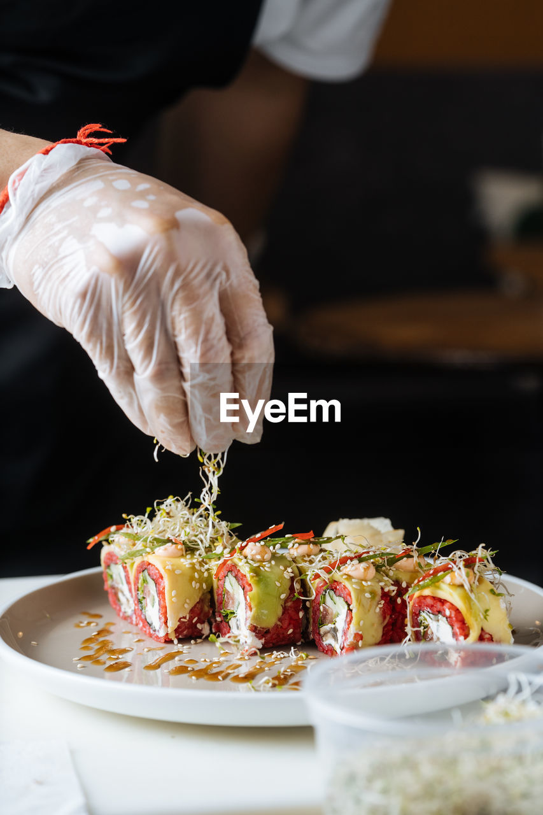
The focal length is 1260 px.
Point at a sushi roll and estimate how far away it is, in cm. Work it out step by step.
Position in the image: (258, 596)
Opposite edges: (246, 540), (269, 646)
Size in the image = √((269 − 246)² + (646 − 540)²) = 108 px
True size ≈ 4.5 cm
Distance = focal length × true size ÷ size in the image = 1260 × 4.5 ÷ 108 = 52.5 cm
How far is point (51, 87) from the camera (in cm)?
67.5
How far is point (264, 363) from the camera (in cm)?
47.1
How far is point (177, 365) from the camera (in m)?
0.460
